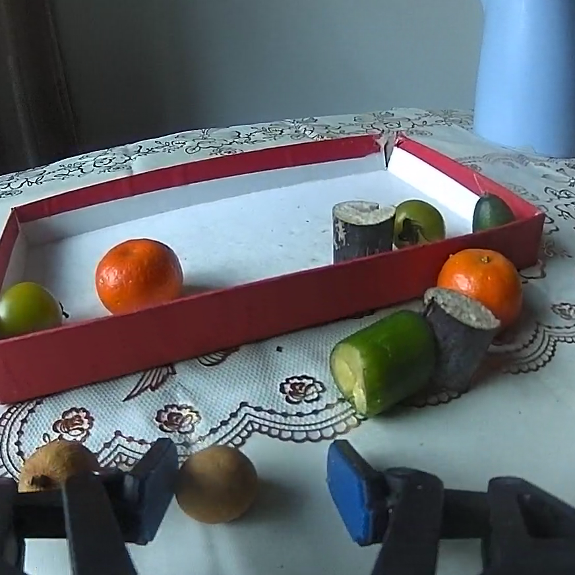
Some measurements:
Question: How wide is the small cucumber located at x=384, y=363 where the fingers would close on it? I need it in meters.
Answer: 0.042

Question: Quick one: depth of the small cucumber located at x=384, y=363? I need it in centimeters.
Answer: 17.1

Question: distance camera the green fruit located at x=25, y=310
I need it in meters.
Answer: 0.215

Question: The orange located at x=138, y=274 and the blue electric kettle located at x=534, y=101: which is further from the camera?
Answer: blue electric kettle

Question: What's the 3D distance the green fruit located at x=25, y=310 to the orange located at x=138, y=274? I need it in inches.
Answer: 2.3

